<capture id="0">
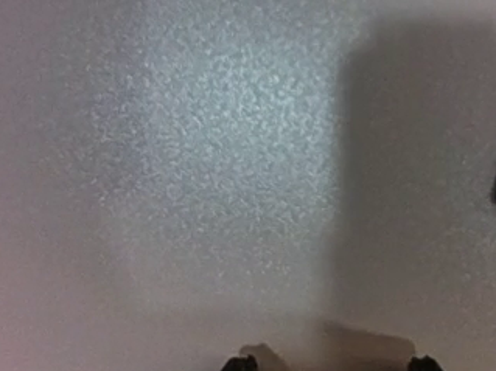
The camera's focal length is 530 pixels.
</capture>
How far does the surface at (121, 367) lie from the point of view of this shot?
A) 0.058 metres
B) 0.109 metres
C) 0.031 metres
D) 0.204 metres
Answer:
B) 0.109 metres
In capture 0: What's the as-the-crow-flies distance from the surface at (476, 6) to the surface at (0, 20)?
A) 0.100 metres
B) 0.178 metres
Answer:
A) 0.100 metres
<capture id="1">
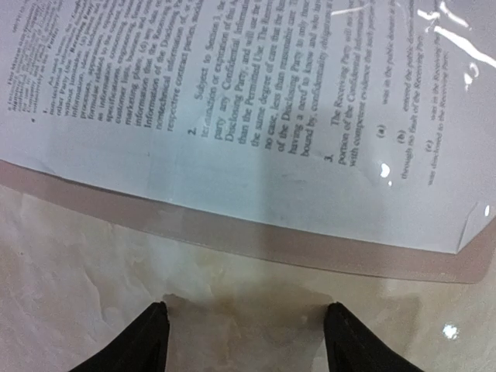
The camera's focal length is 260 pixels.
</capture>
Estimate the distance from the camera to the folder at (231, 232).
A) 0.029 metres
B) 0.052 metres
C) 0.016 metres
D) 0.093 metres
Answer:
D) 0.093 metres
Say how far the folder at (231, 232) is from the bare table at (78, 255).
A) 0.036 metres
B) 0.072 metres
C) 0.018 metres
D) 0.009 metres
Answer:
B) 0.072 metres
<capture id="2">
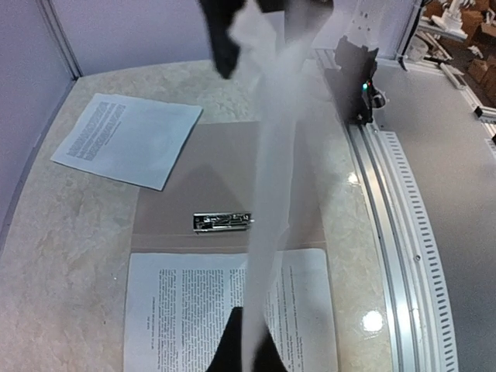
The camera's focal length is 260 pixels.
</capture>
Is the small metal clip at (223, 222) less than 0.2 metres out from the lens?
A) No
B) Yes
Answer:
A) No
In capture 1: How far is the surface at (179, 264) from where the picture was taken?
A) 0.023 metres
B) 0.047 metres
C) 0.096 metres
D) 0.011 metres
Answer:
C) 0.096 metres
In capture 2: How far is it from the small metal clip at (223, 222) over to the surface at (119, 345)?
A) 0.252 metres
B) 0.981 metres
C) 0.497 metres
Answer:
A) 0.252 metres
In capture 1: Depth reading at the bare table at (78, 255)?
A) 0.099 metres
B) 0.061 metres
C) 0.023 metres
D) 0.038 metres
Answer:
A) 0.099 metres
